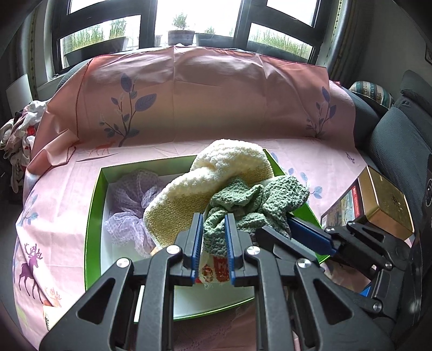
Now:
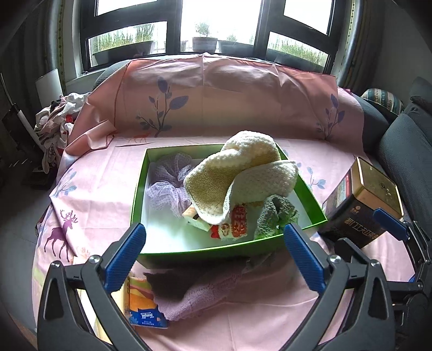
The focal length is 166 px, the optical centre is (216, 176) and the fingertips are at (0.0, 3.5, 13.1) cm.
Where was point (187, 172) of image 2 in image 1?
[152, 198]
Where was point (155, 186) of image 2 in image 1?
[114, 219]
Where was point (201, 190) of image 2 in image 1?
[167, 228]
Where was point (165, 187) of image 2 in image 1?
[126, 220]
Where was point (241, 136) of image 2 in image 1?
[217, 148]
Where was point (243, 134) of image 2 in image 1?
[220, 145]
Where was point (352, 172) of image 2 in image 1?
[361, 186]
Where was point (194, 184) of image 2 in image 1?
[157, 221]
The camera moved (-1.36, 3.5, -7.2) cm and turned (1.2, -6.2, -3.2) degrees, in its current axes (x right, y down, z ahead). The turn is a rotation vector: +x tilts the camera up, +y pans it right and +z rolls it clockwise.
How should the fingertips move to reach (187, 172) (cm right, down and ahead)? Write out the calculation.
Match in image 1: (152, 198)
Lens distortion: small
Corrected for the turn = (152, 198) rotated by (-1.2, 6.2, 3.2) degrees = (171, 198)
Disparity in y = 198 - 172 = 26 px
Pixels from centre = 198 - 176 = 22 px
Depth = (focal length · move down - pixels from centre · move ahead) / disparity = (166 · 3.5 - 22 · (-7.2)) / 26 = (581 - (-158.4)) / 26 = 739.4 / 26 = 28.4 cm
Right of the camera = (x - centre x) · depth / focal length = (187 - 216) · 28.4 / 166 = -5.0 cm
Down from the camera = (y - centre y) · depth / focal length = (172 - 176) · 28.4 / 166 = -0.7 cm
From the fingertips = (right, down, depth) - fingertips = (-5.0, -0.7, 28.4) - (0.0, 3.5, 13.1) = (-5.0, -4.2, 15.3) cm
Is that point where the fingertips would close? no
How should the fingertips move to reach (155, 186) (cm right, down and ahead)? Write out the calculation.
Match in image 1: (114, 219)
Lens distortion: too large to triangulate
Estimated depth ≈ 26.4 cm
Right of the camera ≈ -10.2 cm
Down from the camera ≈ 1.6 cm
From the fingertips = (right, down, depth) - fingertips = (-10.2, 1.6, 26.4) - (0.0, 3.5, 13.1) = (-10.2, -1.9, 13.3) cm
Is that point where the fingertips would close? no
